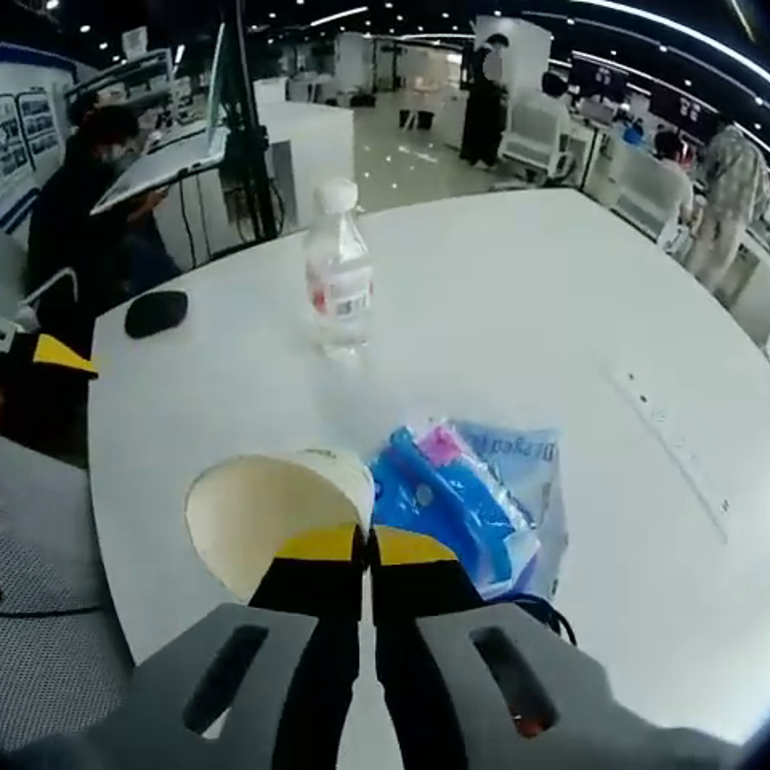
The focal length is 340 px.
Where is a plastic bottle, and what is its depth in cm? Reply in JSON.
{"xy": [337, 268], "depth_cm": 25.6}
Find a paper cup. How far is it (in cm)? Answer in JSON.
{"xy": [255, 501], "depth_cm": 11.8}
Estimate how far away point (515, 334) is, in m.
0.37
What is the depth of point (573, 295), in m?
0.42
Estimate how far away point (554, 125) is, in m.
1.69
